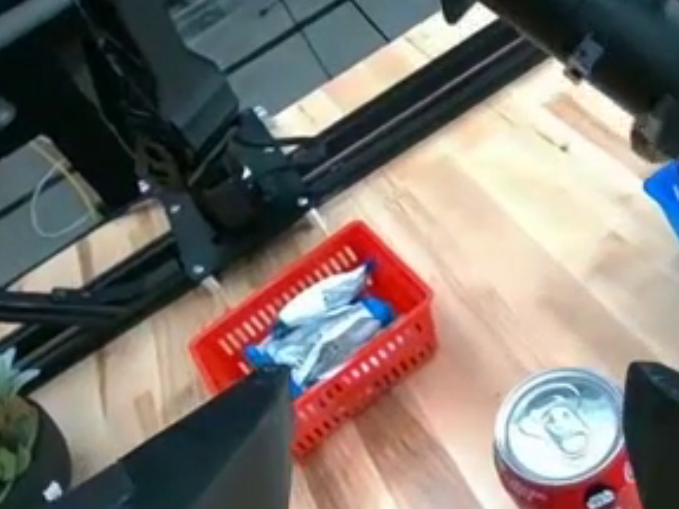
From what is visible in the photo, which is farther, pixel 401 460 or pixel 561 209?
pixel 561 209

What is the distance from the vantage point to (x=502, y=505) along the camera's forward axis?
42.7 centimetres

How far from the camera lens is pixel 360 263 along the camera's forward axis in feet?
1.86

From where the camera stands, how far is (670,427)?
0.287ft

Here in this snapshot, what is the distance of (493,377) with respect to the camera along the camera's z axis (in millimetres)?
488

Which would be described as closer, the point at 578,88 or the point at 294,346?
the point at 294,346

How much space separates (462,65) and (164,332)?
368mm

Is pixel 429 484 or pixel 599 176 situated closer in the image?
pixel 429 484

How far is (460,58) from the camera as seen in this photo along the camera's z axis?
2.410ft

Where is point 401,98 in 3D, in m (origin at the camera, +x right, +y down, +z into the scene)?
(0.061, -0.149, 0.735)

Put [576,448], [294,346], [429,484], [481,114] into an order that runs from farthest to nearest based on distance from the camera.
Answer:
[481,114]
[294,346]
[429,484]
[576,448]

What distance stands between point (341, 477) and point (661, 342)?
0.707 feet

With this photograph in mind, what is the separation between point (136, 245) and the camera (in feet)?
2.58

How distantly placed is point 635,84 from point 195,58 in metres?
0.35

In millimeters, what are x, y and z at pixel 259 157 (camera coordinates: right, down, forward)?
(-71, -88, 706)

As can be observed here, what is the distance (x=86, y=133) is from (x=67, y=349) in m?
0.49

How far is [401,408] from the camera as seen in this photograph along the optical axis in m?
0.51

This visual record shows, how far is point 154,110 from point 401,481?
12.30 inches

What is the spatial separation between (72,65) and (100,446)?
0.61 m

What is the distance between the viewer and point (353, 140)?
2.374ft

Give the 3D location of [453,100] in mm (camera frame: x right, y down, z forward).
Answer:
(106, -141, 701)

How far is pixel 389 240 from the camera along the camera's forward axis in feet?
2.05

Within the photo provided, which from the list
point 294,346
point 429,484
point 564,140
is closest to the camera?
point 429,484
